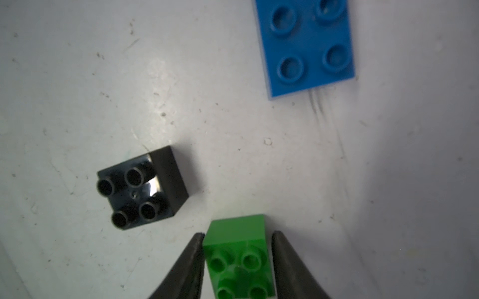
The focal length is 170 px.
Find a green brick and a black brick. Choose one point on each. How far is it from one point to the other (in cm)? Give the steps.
Green brick: at (238, 249), depth ≈ 8.1 cm
Black brick: at (142, 187), depth ≈ 8.3 cm
Offset across the image ≈ 5.4 cm
Depth offset = 8.3 - 8.1 = 0.2 cm
Straight-line distance = sqrt(offset across the image^2 + depth offset^2) = sqrt(5.4^2 + 0.2^2) = 5.4 cm
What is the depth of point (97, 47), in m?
0.092
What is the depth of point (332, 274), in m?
0.099
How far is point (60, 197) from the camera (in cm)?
11.2
